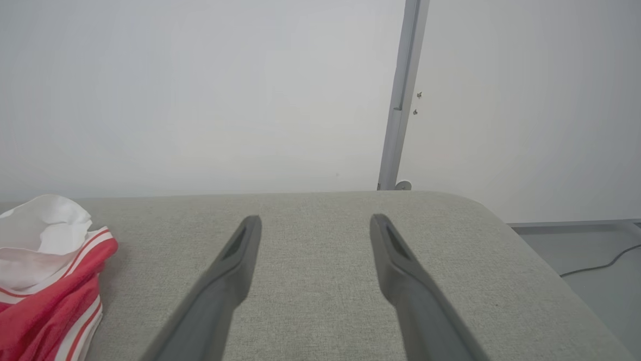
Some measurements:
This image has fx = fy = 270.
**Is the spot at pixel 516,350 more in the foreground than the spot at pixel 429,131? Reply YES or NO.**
YES

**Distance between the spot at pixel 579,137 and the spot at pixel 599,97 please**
around 11.0 cm

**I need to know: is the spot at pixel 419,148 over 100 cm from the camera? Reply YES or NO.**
NO

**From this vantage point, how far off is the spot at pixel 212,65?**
around 48.4 cm

